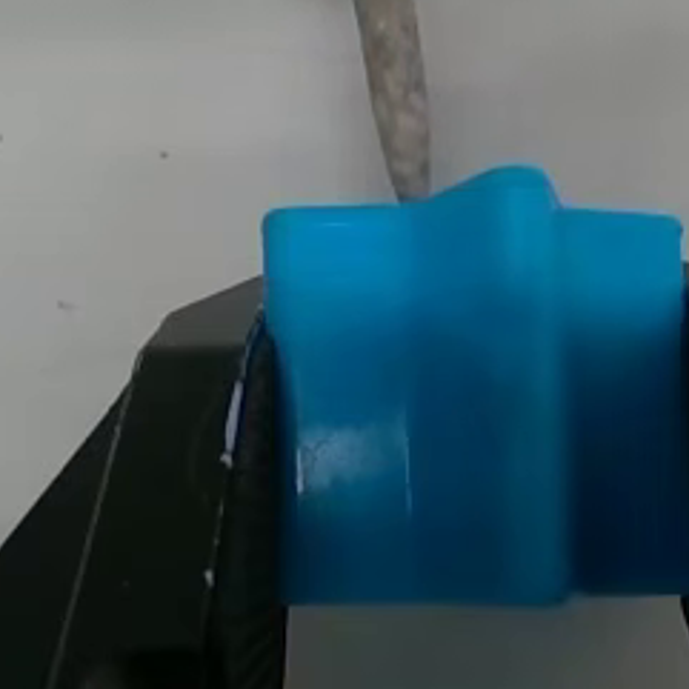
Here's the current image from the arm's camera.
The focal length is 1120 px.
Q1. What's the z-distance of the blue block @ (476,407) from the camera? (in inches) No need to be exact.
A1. 3 inches.

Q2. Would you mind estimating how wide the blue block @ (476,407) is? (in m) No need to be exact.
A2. 0.03 metres.

